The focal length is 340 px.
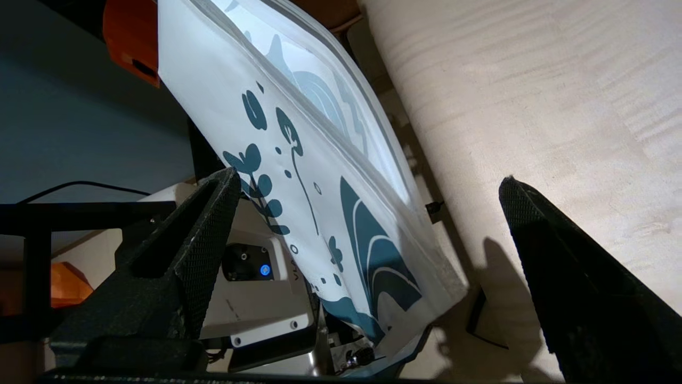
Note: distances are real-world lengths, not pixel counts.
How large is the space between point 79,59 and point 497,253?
0.922m

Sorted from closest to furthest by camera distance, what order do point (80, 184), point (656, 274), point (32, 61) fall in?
point (656, 274) < point (32, 61) < point (80, 184)

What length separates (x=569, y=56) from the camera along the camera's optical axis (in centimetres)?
25.9

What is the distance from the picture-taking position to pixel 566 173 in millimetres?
244

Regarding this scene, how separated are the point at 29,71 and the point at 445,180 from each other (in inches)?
35.21

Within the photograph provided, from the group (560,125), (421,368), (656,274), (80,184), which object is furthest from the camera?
(80,184)

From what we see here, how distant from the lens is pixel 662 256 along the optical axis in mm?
215

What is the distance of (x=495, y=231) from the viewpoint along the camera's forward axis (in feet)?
0.836

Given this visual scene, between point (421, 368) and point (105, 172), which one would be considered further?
point (105, 172)

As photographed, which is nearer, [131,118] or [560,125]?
[560,125]

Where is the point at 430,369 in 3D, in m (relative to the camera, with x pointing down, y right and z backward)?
(0.484, 0.237, -0.931)

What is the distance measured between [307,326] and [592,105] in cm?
41.6

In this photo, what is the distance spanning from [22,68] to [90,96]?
0.449 ft

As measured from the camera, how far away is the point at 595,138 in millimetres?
242

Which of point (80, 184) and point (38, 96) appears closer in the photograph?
point (38, 96)

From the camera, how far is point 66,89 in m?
0.789

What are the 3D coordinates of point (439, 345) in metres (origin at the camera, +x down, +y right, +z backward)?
(0.419, 0.263, -0.933)

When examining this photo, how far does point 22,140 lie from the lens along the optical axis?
847 millimetres

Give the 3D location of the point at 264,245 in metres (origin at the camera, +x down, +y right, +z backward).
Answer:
(0.076, -0.112, -0.486)

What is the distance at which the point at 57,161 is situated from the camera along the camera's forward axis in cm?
95.8

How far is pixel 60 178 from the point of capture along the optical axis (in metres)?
1.015

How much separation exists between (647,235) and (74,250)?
1990 mm

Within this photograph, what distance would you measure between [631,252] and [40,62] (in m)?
1.008
